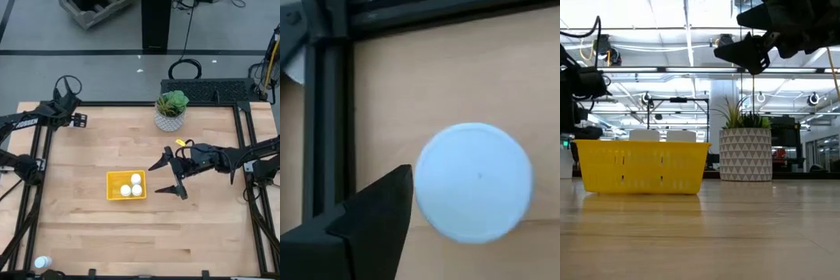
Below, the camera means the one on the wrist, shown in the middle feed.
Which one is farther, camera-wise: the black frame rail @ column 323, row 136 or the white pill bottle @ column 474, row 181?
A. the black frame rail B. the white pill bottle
A.
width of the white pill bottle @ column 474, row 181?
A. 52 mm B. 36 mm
B.
